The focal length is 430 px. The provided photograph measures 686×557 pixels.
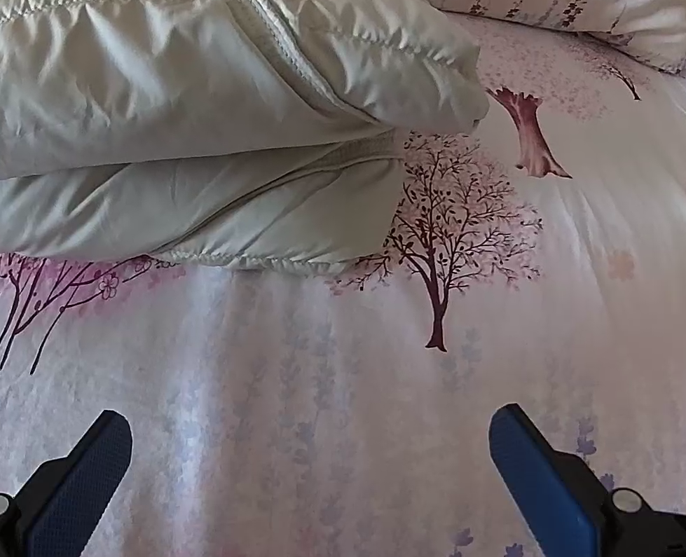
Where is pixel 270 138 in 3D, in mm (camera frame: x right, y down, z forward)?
(-22, -44, 129)

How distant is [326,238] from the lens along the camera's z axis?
173 millimetres

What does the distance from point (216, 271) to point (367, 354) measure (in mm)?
76

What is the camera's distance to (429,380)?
0.165 metres

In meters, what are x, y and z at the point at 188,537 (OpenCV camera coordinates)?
(-0.052, 0.090, 0.124)

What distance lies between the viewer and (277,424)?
0.151 m

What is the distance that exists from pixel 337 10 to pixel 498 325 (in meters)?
0.140

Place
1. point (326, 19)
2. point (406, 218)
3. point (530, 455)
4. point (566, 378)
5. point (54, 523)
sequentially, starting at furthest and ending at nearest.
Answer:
1. point (406, 218)
2. point (566, 378)
3. point (326, 19)
4. point (530, 455)
5. point (54, 523)

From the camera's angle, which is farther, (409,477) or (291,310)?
(291,310)

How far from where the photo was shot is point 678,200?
0.248 m

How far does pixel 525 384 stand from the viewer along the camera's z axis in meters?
0.166

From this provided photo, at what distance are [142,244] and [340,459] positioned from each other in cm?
11.3

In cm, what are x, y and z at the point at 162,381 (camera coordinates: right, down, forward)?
(-7.1, 4.1, 15.7)

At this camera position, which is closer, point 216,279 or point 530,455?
point 530,455

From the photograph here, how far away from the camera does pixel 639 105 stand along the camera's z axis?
316mm

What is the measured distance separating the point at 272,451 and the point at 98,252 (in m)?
0.107

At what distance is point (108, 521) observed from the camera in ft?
0.401

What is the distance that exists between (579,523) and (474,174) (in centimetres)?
20.3

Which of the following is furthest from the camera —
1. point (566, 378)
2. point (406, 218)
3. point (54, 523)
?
point (406, 218)

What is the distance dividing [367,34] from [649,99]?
0.390 meters

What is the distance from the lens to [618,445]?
0.151m

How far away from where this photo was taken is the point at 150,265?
0.187 m

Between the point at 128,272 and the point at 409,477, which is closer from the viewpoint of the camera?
the point at 409,477
